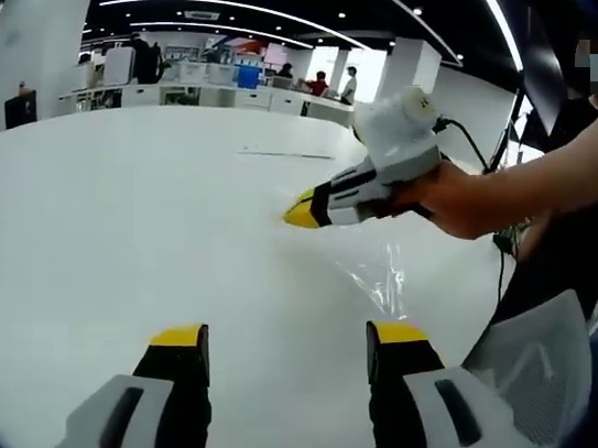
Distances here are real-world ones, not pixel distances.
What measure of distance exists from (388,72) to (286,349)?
17.133 ft

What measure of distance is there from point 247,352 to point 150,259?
0.148 meters

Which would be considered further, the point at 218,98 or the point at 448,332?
the point at 218,98

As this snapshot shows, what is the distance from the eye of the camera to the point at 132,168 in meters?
0.352

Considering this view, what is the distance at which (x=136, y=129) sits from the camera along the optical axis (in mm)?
524

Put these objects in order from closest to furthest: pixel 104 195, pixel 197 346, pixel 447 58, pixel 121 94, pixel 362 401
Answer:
pixel 197 346, pixel 362 401, pixel 104 195, pixel 121 94, pixel 447 58

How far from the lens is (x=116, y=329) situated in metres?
0.144

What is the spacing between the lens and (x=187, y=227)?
280 mm

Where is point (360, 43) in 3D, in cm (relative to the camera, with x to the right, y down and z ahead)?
(169.7, -463.6, 453.4)

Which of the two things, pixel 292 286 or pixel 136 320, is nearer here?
pixel 136 320

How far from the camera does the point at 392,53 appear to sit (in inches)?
140.00

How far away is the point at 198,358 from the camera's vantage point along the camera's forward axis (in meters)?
0.081

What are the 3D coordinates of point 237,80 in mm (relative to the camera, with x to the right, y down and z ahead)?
(-683, -1635, 2230)

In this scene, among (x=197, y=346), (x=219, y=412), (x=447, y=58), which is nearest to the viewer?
(x=197, y=346)

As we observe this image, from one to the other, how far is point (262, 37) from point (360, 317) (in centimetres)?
776.0

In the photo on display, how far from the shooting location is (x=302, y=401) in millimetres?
152

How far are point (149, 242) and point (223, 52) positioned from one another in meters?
6.652

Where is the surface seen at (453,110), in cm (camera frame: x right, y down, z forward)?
(338.6, -238.8, 376.6)

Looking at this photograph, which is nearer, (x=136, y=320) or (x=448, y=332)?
(x=136, y=320)

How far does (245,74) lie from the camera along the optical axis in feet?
7.017

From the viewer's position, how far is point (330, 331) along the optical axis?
21.7 centimetres

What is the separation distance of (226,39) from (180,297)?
758.5 cm

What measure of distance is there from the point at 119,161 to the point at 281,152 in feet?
1.325
